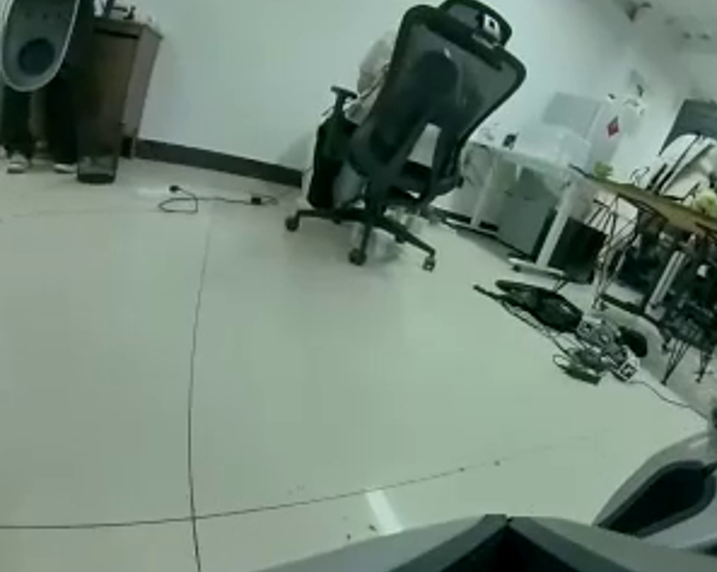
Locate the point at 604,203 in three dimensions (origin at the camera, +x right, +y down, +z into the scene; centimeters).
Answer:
(215.4, -83.8, 278.7)

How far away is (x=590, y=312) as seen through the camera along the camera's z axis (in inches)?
72.71

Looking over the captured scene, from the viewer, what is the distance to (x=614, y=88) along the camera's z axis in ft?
9.333

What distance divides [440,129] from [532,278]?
4.302ft

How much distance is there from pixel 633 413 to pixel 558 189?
2.212 meters

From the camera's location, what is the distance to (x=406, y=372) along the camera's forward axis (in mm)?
825

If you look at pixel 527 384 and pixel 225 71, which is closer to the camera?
pixel 527 384

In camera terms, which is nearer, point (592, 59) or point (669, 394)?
point (669, 394)

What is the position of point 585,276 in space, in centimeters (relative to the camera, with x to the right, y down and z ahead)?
(184.2, -13.1, 262.0)

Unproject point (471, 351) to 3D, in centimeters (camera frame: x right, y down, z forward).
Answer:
(31.7, 18.5, 99.7)

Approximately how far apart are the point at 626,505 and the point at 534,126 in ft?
8.737

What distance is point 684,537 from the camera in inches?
4.16

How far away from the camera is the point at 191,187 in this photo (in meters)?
1.976

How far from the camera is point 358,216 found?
5.640 feet

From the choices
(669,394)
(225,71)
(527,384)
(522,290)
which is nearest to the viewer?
(527,384)

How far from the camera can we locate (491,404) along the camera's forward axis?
763mm

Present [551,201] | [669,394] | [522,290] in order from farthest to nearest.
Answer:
[551,201] > [522,290] > [669,394]

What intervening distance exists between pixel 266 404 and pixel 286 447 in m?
0.106

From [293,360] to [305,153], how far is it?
2154 millimetres

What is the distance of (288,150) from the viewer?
2597mm

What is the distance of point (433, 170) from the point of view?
138.8 cm

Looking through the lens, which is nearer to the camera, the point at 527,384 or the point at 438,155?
the point at 527,384

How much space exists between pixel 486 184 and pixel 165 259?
2.607 meters
